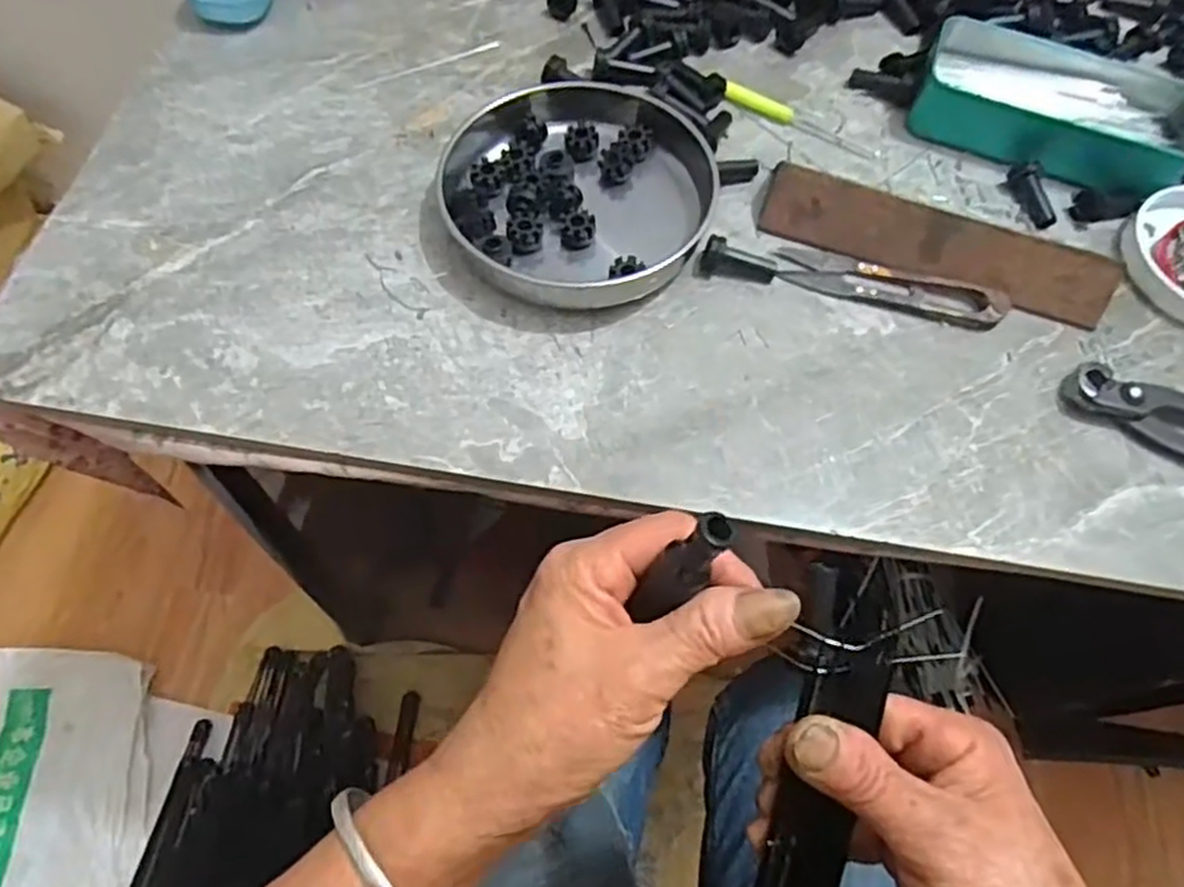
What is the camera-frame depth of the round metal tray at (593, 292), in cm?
40.9
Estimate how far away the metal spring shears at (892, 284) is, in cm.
40.1
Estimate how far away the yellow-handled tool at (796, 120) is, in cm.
45.5
